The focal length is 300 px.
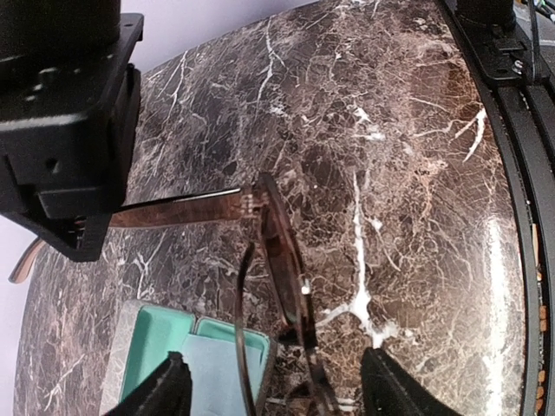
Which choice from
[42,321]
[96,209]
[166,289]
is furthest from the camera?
[42,321]

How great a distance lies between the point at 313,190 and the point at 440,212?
0.330 feet

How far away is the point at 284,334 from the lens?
196 mm

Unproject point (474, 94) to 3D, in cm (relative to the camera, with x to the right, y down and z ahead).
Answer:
(17.6, -9.9, 20.0)

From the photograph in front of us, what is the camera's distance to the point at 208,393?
0.195 meters

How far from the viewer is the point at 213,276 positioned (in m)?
0.247

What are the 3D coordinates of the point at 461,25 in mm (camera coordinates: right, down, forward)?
(198, -189, 222)

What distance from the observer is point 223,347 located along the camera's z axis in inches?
7.97

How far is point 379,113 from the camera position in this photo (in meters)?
0.238

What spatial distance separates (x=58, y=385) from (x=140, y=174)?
32.4cm

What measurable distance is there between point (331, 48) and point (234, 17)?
24.3 cm

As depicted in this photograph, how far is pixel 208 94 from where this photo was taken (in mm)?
371

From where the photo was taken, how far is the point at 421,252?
17.9cm

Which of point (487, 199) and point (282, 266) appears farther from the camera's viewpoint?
point (487, 199)

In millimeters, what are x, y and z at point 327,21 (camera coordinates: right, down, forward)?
(74, -245, 330)

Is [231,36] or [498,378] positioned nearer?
[498,378]

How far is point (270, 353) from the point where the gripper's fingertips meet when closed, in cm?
10.1

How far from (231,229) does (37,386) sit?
432 mm

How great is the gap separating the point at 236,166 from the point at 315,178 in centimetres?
8.5

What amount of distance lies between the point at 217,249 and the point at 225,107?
0.177 meters

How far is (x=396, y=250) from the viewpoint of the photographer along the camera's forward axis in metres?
0.187

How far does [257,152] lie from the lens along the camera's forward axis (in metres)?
0.283

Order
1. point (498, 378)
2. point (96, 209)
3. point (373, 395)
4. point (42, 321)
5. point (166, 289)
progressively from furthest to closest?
point (42, 321)
point (166, 289)
point (498, 378)
point (373, 395)
point (96, 209)

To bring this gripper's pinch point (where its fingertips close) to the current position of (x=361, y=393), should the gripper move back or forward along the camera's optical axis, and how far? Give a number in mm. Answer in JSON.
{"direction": "forward", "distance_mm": 66}

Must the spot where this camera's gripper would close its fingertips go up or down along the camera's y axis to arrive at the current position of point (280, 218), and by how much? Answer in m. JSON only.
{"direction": "up", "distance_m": 0.051}

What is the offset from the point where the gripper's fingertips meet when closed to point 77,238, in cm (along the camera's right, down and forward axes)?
(-9.0, -4.1, 2.3)

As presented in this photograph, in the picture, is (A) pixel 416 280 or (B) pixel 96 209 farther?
(A) pixel 416 280
